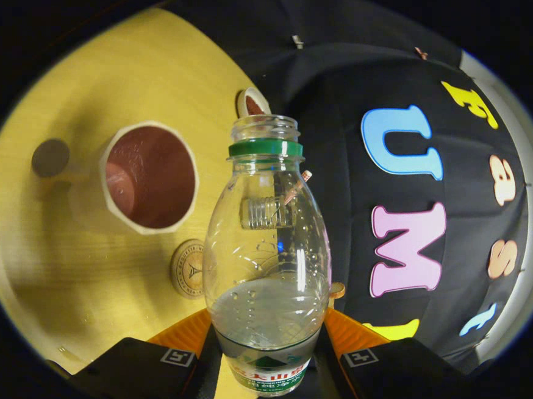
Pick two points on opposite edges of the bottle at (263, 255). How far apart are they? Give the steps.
Actual span ≈ 5.8 cm
Endpoints: (203, 255), (330, 255)
Span in pixels = 330 - 203 = 127 px
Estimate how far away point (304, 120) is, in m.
0.658
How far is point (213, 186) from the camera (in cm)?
35.3
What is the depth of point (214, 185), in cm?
35.8
